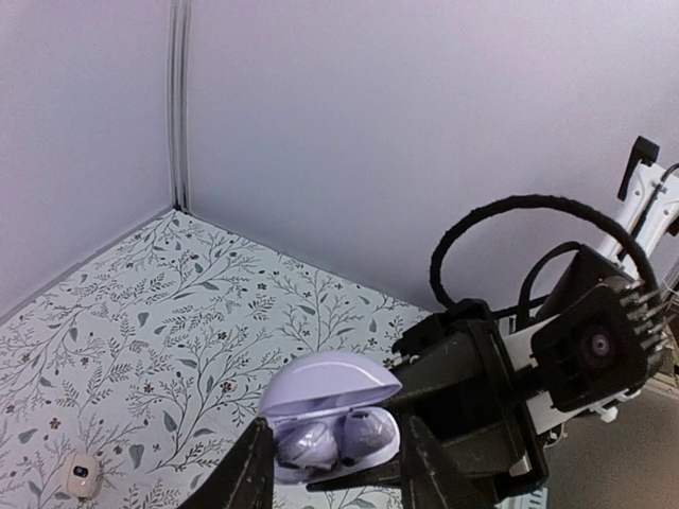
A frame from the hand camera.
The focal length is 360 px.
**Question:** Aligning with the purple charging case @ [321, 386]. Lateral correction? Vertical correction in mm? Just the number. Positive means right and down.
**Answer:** -5, -8

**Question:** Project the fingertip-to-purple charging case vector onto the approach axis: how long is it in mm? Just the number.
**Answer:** 11

